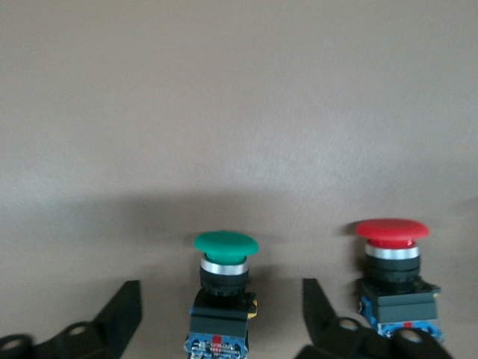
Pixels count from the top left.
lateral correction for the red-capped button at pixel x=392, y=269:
Right
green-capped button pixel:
x=223, y=289
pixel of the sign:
Not in the image
